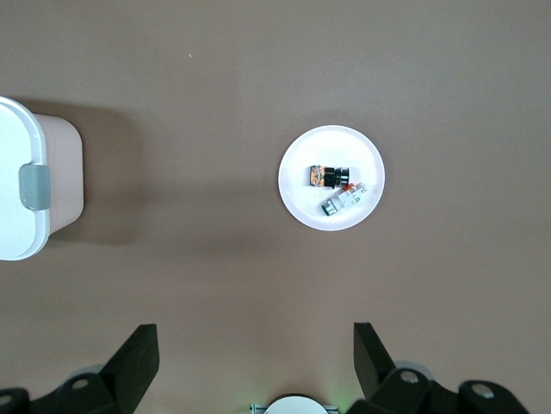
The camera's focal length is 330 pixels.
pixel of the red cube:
Red cube not found.
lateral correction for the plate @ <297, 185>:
Right.
